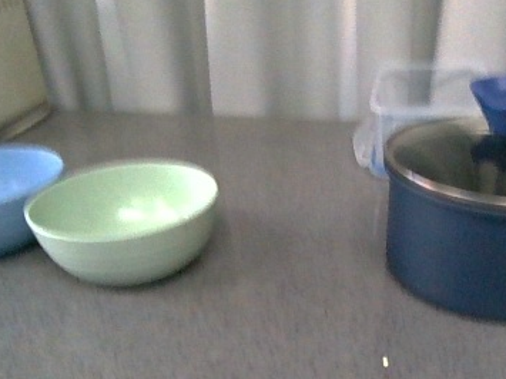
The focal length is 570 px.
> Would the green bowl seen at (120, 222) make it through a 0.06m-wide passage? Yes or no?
No
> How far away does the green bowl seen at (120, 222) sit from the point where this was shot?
0.470m
